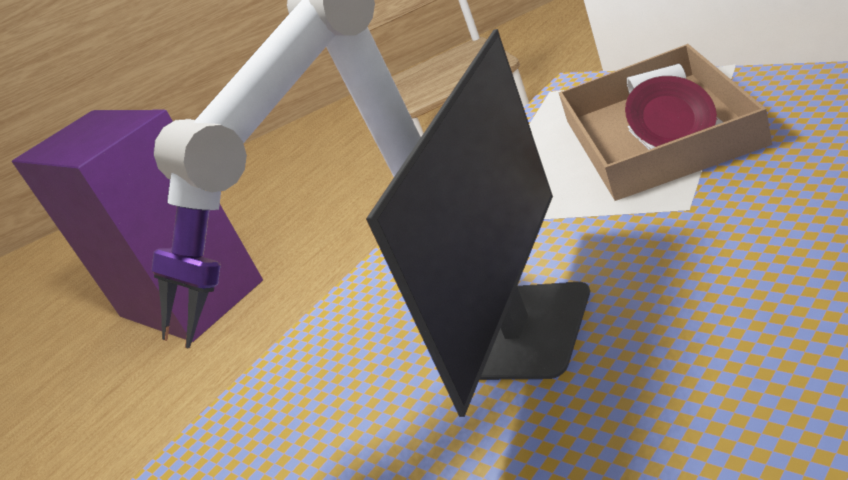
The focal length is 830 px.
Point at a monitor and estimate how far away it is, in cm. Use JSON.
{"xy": [478, 238], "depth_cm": 118.6}
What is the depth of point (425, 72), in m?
3.026
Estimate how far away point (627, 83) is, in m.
1.821
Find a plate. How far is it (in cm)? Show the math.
Position in the image: (668, 109)
Edge pixels: (627, 121), (706, 93)
Apparent size = √((706 - 627)² + (121 - 93)²) = 84 px
Actual size ≈ 17.0 cm
Depth = focal length · actual size / apparent size = 830 · 17.0 / 84 = 168.0 cm
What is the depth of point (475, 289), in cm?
116.2
